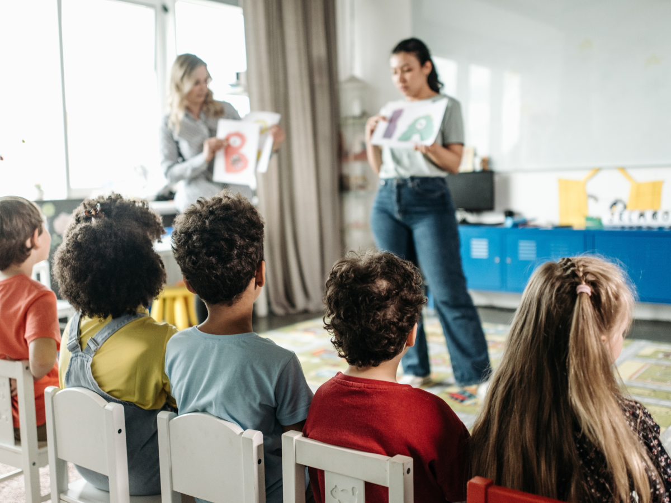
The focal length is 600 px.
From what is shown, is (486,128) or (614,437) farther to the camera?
(486,128)

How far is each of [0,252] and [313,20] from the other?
3.48 m

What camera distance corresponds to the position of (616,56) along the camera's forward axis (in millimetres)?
3914

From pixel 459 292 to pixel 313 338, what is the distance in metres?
1.38

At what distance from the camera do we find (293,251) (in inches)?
169

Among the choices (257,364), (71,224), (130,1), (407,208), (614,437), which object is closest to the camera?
(614,437)

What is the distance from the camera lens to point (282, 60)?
425 centimetres

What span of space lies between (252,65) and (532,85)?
6.36 ft

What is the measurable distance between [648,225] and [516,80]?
1352mm

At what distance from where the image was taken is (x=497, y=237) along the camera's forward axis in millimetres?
4156

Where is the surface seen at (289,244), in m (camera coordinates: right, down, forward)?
(-0.33, -0.05, 4.27)

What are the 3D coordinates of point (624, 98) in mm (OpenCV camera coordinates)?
(1872, -993, 3912)

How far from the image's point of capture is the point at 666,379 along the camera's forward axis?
2.61 meters

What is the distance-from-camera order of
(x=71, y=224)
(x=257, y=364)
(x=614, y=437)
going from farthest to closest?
(x=71, y=224)
(x=257, y=364)
(x=614, y=437)

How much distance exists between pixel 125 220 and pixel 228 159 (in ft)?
4.52

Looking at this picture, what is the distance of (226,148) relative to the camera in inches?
105

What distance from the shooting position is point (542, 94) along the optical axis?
420 cm

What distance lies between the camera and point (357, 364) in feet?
3.19

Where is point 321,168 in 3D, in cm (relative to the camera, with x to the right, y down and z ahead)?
(-11, -62, 453)

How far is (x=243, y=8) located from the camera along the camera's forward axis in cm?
396

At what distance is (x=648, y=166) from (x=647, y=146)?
13cm

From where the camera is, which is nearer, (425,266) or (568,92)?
(425,266)
